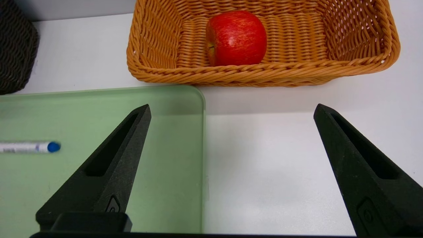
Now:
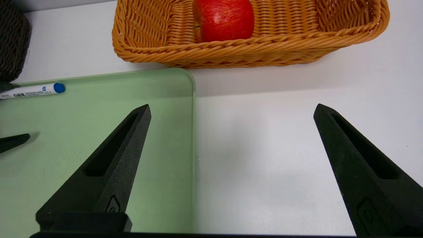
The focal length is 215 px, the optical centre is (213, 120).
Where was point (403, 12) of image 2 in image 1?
[407, 39]
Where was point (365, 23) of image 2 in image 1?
[376, 53]
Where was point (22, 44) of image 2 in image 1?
[30, 54]
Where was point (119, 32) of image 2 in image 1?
[134, 51]
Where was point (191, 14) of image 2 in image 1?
[201, 31]
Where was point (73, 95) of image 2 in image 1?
[80, 108]
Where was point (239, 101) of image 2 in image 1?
[249, 121]
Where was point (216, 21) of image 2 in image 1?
[231, 44]
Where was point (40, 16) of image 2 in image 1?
[49, 26]
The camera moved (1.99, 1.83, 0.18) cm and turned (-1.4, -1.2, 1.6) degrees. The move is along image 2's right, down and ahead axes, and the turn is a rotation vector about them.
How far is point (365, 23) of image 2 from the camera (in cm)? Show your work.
In image 1: (376, 53)
Lens distortion: small
Corrected for the turn = (376, 53) rotated by (1.4, 1.2, -1.6) degrees = (383, 41)
Shift in x = 383 - 365 = 18 px
Pixels from centre = 383 - 213 = 170 px
Depth = (focal length · move right - pixels from centre · move ahead) / shift = (215 · 1.99 - 170 · 0.18) / 18 = (427.85 - 30.6) / 18 = 397.25 / 18 = 22.1 cm
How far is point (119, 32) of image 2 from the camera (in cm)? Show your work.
In image 1: (134, 51)
Lens distortion: small
Corrected for the turn = (134, 51) rotated by (1.4, 1.2, -1.6) degrees = (136, 48)
Shift in x = 136 - 119 = 17 px
Pixels from centre = 136 - 213 = -77 px
Depth = (focal length · move right - pixels from centre · move ahead) / shift = (215 · 1.99 - (-77) · 0.18) / 17 = (427.85 - (-13.86)) / 17 = 441.71 / 17 = 26.0 cm
